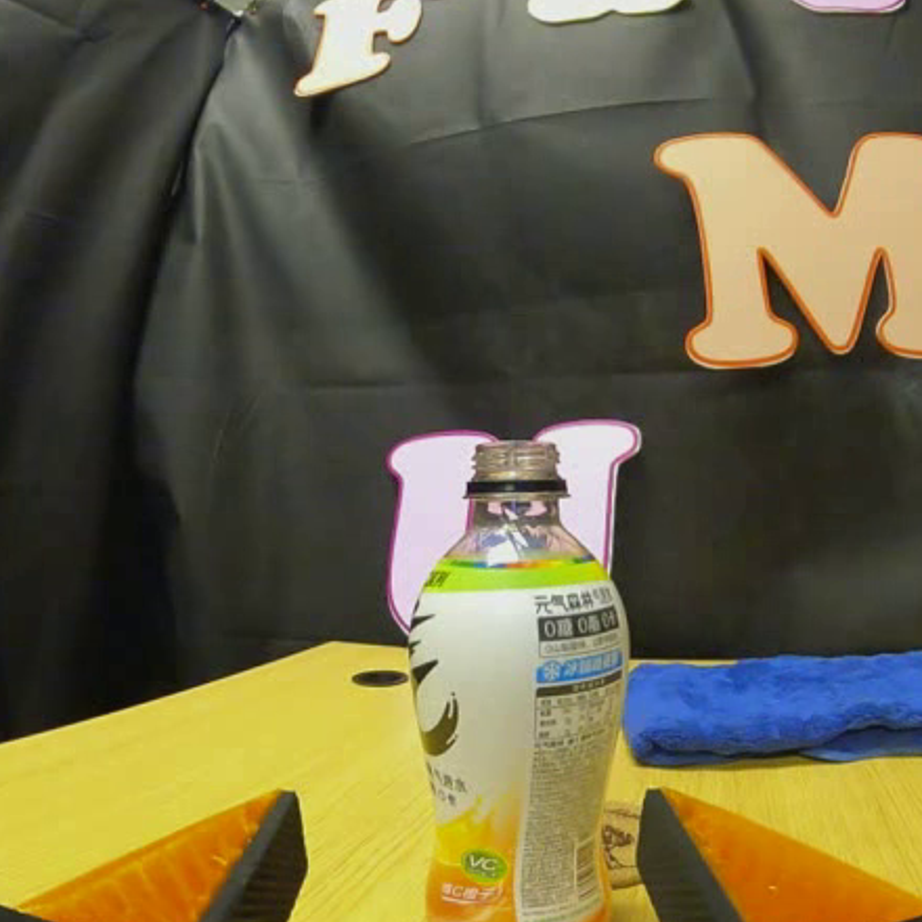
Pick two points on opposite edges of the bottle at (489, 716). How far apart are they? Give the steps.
Real size ≈ 5.5 cm
Opposite edges: (418, 716), (621, 716)
Size in the image = 621 - 418 = 203 px
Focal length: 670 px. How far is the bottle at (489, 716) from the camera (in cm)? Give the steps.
Depth = focal length · real size / size in the image = 670 · 5.5 / 203 = 18.2 cm
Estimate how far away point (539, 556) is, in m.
0.17
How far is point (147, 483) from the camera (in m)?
0.82
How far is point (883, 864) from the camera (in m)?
0.21
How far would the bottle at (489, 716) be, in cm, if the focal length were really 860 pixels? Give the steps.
Depth = focal length · real size / size in the image = 860 · 5.5 / 203 = 23.3 cm
